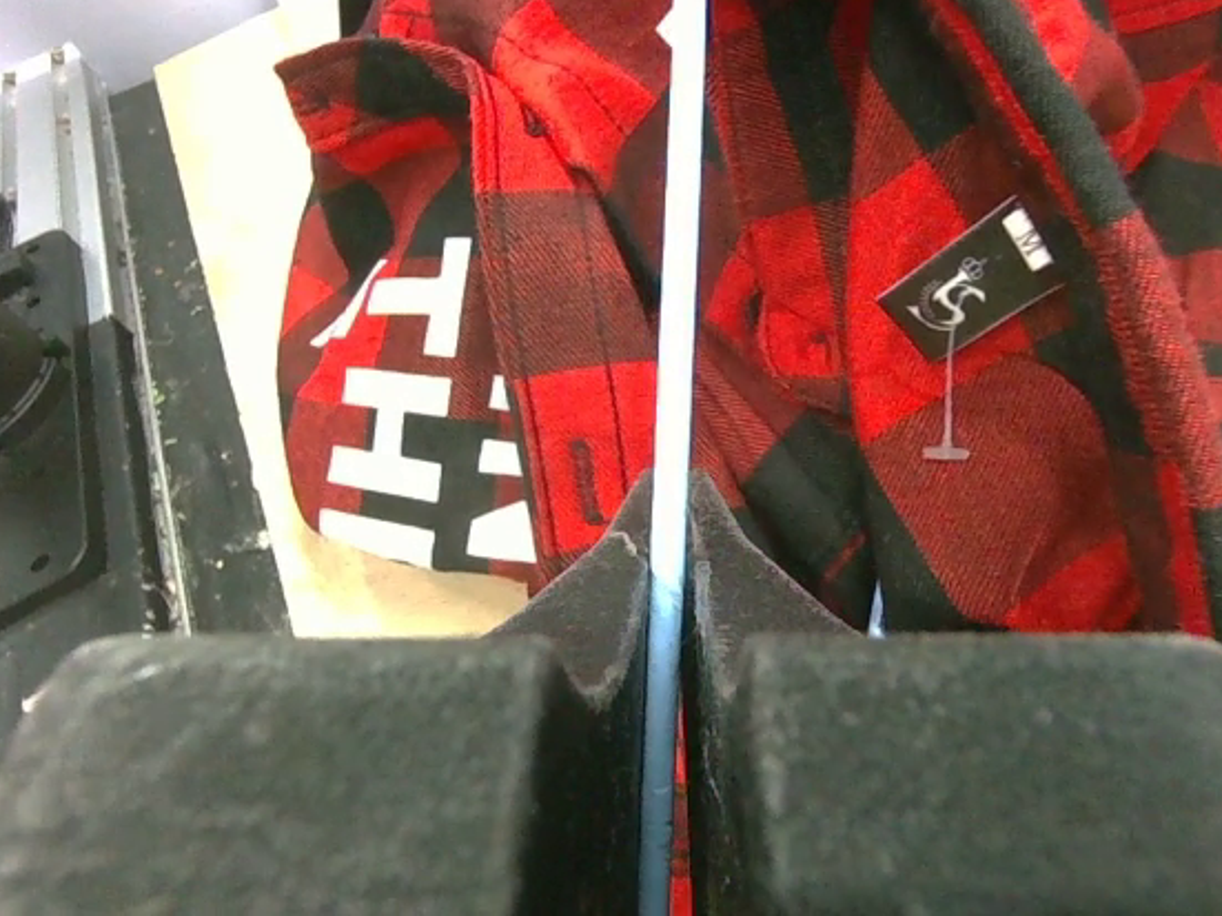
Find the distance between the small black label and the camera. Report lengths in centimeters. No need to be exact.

15 cm

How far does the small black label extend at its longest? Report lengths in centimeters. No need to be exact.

3 cm

